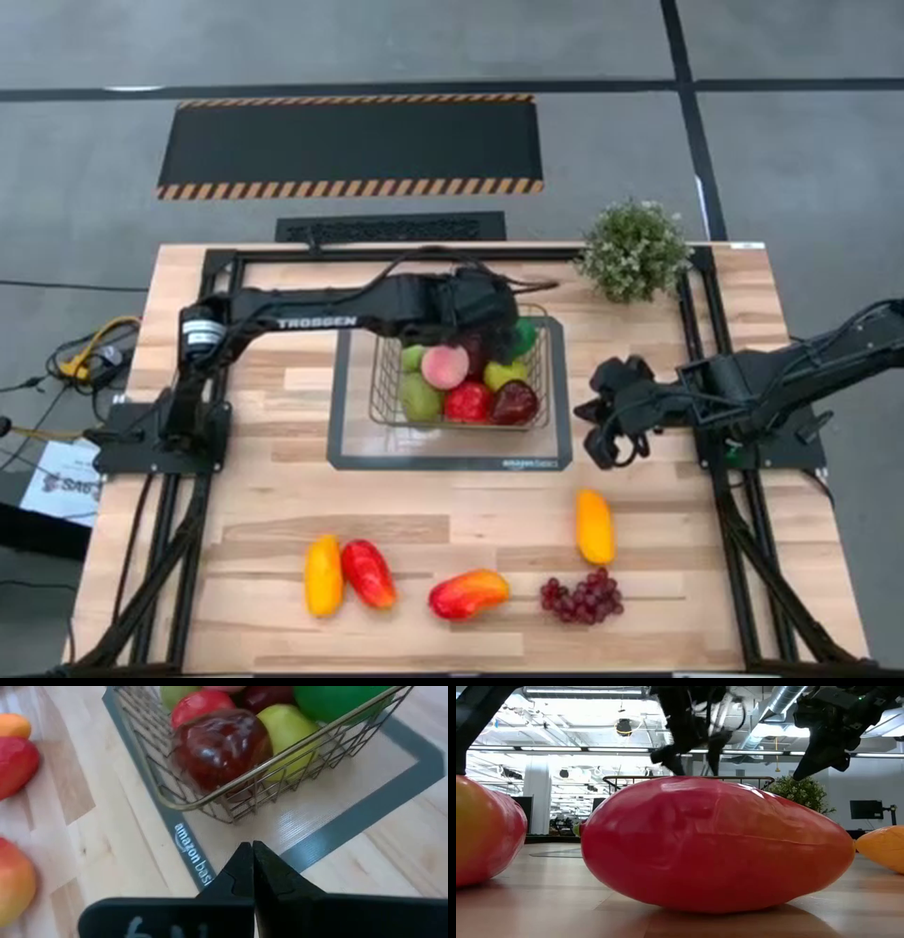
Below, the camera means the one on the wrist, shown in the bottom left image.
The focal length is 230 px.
**Question:** If you measured from the camera, how much farther would the spot at pixel (127, 825) be than the maroon apple @ (221, 744)? Reply in plain English.
**Answer:** By about 126 mm.

**Question:** From this vantage point, how far off is the spot at pixel (265, 797)? Reply in plain English.
**Answer:** The depth is 258 mm.

**Question:** What distance is the spot at pixel (314, 709) from the camera at? Reply in plain English.
**Answer:** It's 192 mm away.

**Question:** depth of the spot at pixel (295, 782) relative to the spot at pixel (291, 721), how much more
Reply in plain English.
**Answer:** It's 43 mm deeper.

